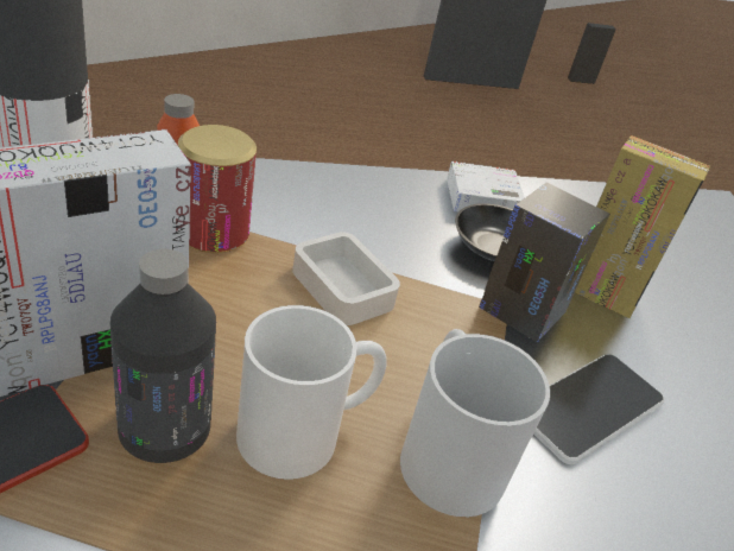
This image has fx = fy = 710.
1. Need depth of the tray at [347, 276] from the camera. (Unit: cm)
73.1
2. How far is the phone at [594, 407] away from the bottle at [163, 361]? (Unit: cm)
38.5
3. Can you tell me which is farther away, the spot at pixel [611, 305] or the spot at pixel [68, 394]?
spot at pixel [611, 305]
4. what depth is the bottle at [163, 361] at
(Unit: cm)
46.1
5. For this photo, is the box at [542, 259] or the spot at pixel [250, 359] closer to the camera?
spot at pixel [250, 359]
6. The phone at [594, 407] — depth? (Unit: cm)
64.0
7. I want to know how far the spot at pixel [143, 491] is from the camera. (Unit: cm)
50.7
8. Which is at a greater distance from the camera, the spot at pixel [46, 492] or the spot at pixel [67, 74]?
spot at pixel [67, 74]
